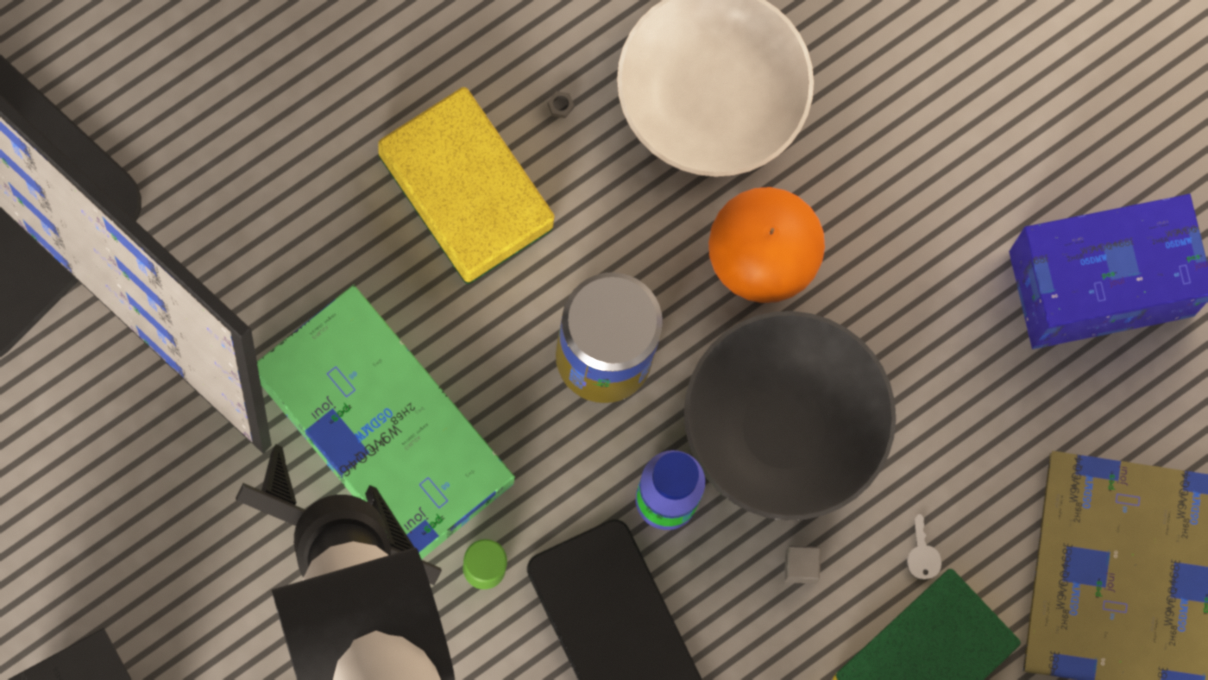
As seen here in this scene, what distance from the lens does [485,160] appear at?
111.30 inches

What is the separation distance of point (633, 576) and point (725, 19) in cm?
39.5

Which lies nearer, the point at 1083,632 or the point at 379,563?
the point at 379,563

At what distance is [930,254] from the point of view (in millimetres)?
2865

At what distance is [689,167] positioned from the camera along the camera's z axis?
2839mm

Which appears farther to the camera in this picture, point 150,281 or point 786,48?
point 786,48

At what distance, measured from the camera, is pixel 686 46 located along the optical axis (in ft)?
9.457

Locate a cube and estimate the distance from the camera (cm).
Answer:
[802, 564], 279.5 cm

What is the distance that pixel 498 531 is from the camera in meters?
2.812

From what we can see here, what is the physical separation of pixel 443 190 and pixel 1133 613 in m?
0.548

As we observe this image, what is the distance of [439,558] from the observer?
9.208 ft

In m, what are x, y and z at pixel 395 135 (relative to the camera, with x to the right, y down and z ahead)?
(-0.142, -0.139, 2.828)

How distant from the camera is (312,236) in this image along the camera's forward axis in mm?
2847

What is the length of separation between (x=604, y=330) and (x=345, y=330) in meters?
0.192

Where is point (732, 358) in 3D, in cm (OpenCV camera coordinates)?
(8.8, 1.3, 282.1)

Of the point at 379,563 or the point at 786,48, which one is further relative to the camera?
the point at 786,48

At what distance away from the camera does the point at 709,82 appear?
287.8 cm

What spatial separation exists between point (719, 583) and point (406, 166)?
0.354 meters
